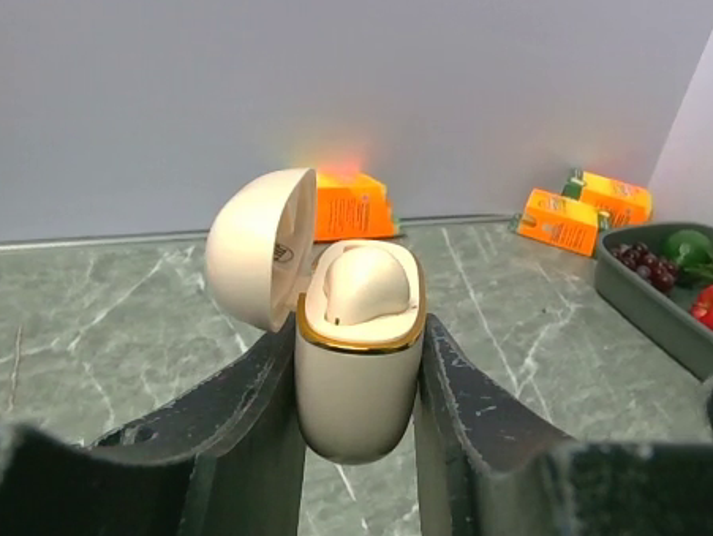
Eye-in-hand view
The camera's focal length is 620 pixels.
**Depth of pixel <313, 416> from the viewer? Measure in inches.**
about 4.2 inches

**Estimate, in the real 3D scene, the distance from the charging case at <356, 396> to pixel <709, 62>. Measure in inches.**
about 37.5 inches

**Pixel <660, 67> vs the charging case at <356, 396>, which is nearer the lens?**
the charging case at <356, 396>

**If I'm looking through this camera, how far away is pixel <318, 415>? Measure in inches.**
about 4.1 inches

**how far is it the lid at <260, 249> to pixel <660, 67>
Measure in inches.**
about 36.5 inches

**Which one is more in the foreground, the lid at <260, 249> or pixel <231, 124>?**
the lid at <260, 249>

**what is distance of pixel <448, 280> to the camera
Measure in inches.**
about 28.7 inches

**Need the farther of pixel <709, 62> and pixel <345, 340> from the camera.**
pixel <709, 62>

